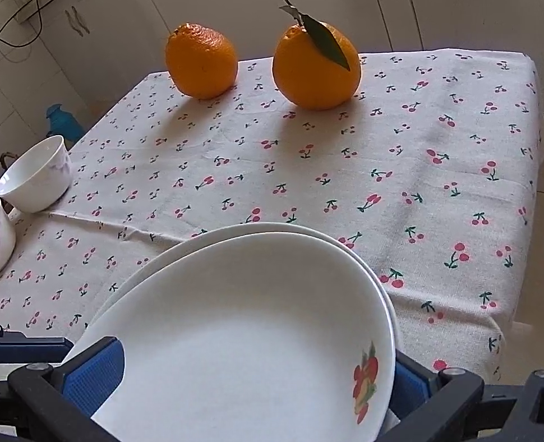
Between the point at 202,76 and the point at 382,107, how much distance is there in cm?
21.0

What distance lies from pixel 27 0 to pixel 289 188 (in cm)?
190.6

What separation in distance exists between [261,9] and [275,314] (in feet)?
3.710

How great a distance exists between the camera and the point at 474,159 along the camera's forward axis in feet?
0.889

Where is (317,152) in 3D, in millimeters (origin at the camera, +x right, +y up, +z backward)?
(37, 55, -336)

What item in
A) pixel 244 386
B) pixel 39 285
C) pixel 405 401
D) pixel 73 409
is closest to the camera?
pixel 73 409

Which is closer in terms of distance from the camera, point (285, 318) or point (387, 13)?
point (285, 318)

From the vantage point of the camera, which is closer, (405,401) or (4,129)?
(405,401)

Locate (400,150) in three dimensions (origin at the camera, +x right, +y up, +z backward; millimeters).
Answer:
(97, 54, -303)

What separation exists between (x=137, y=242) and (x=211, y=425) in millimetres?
223

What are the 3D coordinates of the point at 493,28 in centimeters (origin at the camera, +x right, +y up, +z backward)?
(52.1, 45.5, -80.5)

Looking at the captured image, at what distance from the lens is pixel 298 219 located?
291mm

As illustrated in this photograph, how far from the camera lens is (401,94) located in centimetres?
35.4

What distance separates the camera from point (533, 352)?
0.644 meters

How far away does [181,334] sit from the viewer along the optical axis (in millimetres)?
179

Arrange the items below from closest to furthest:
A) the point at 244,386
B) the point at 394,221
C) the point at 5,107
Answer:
the point at 244,386, the point at 394,221, the point at 5,107

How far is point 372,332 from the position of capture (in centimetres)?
12.7

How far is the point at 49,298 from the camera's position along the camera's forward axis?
333 millimetres

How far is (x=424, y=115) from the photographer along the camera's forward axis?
12.45 inches

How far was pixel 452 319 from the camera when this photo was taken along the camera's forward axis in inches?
7.78

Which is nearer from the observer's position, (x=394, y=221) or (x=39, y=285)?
(x=394, y=221)

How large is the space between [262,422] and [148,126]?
435mm

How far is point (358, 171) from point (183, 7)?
117.1 centimetres
